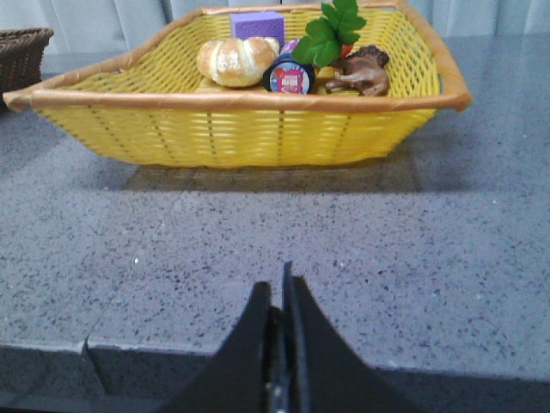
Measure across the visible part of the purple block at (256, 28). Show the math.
True span ≈ 6.4 cm
Edges: (231, 28), (284, 28)
Apparent span = 284 - 231 = 53 px
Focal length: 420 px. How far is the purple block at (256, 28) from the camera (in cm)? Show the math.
Distance = focal length · true span / apparent span = 420 · 6.4 / 53 = 50.7 cm
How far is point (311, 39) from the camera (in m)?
0.402
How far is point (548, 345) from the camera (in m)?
0.180
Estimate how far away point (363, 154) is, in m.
0.294
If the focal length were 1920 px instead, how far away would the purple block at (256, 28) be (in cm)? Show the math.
Distance = focal length · true span / apparent span = 1920 · 6.4 / 53 = 231.8 cm
